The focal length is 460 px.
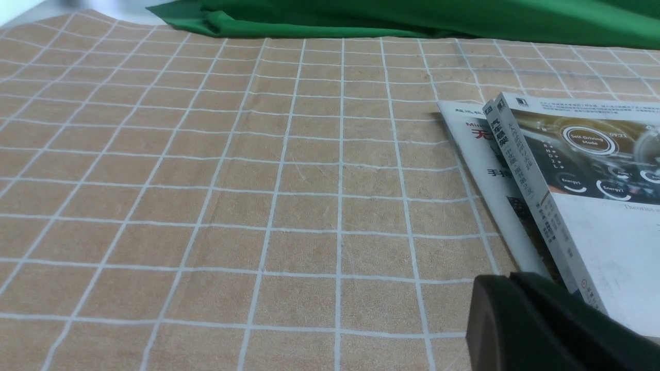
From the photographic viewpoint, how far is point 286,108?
515 millimetres

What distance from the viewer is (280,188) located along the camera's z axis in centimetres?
39.8

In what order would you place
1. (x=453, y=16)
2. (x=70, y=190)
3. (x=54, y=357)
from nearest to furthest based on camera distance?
1. (x=54, y=357)
2. (x=70, y=190)
3. (x=453, y=16)

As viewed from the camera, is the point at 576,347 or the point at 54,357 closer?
the point at 576,347

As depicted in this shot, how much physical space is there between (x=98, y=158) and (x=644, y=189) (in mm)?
444

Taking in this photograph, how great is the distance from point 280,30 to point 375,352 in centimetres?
54.0

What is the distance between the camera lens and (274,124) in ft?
1.59

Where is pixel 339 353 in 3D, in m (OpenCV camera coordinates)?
(0.004, 0.094, 0.270)

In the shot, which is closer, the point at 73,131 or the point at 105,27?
the point at 73,131

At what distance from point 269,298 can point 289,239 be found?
2.21 inches

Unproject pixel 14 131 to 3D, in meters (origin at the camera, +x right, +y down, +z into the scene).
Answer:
(-0.312, -0.059, 0.459)

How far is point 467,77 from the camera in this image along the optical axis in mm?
582

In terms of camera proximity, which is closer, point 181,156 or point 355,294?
point 355,294

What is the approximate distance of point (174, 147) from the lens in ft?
1.46

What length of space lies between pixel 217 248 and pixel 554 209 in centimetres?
23.7

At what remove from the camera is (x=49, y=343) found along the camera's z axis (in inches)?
10.81

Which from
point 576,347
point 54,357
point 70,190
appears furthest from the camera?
point 70,190

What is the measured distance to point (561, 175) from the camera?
0.34 m

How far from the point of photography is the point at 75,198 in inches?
14.97

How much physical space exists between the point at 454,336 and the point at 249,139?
10.85 inches

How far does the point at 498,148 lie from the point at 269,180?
21.8cm

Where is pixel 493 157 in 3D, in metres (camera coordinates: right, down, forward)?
(0.148, -0.031, 0.428)

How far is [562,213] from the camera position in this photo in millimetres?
308
